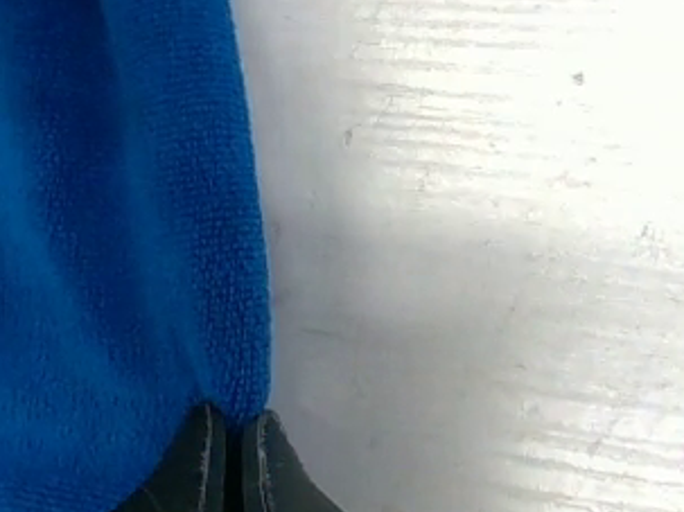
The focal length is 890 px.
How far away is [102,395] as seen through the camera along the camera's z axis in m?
0.151

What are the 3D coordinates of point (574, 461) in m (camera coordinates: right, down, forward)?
(0.041, 0.036, 0.160)

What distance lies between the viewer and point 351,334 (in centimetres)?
16.3

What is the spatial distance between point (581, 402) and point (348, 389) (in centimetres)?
4.1

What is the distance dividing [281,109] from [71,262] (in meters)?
0.046

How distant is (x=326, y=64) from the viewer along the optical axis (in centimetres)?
16.1

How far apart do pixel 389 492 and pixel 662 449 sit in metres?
0.048

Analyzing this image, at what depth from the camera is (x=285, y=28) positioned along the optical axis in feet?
0.530

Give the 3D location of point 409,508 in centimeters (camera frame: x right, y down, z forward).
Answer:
(1.2, 4.7, 16.3)

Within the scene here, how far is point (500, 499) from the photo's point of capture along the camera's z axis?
16.1cm

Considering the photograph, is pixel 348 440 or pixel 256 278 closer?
pixel 256 278

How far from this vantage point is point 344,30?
0.161m

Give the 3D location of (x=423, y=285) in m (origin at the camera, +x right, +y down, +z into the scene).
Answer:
(0.014, 0.005, 0.161)

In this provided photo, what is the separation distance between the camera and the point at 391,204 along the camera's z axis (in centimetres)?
16.1

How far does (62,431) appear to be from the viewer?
154 millimetres

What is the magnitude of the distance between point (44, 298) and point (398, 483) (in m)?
0.073

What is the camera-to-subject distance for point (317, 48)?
0.529 ft

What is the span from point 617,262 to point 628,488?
4.0 cm
